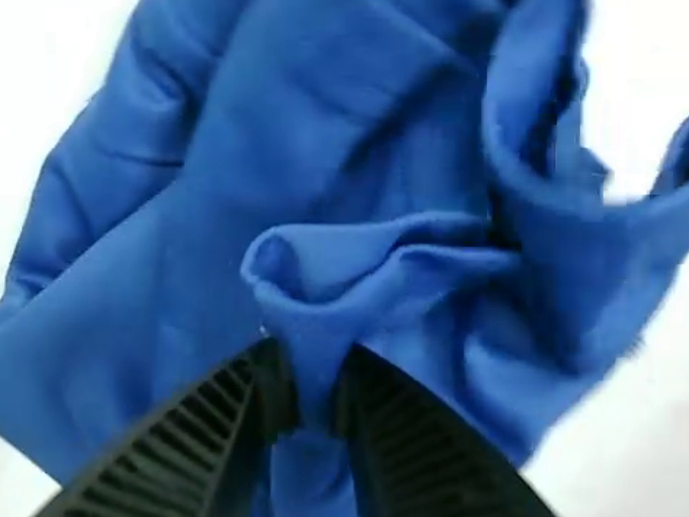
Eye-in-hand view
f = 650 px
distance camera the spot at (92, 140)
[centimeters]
15.1 centimeters.

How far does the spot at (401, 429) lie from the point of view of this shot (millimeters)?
102 millimeters.

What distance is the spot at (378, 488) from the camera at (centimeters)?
9.1 centimeters.

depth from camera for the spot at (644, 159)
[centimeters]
17.3 centimeters.

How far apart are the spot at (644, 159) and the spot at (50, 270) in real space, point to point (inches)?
6.2 inches.

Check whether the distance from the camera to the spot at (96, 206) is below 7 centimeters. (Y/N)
N.

